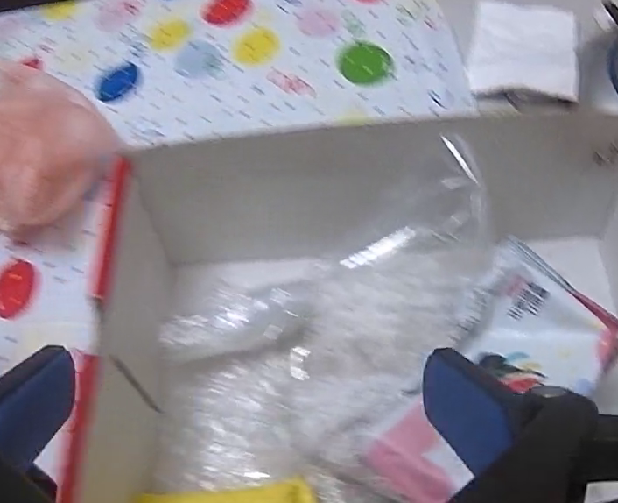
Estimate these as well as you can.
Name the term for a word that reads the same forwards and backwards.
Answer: A palindrome
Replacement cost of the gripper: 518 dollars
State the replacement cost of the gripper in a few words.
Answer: 518 dollars
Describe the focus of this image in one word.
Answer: Blurry
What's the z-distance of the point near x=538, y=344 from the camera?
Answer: Depth: 276 mm.
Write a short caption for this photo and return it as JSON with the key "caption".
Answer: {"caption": "An open box holding clear plastic packaging and a printed packet, on a colorful spotted surface"}
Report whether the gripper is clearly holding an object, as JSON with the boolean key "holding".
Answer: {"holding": false}
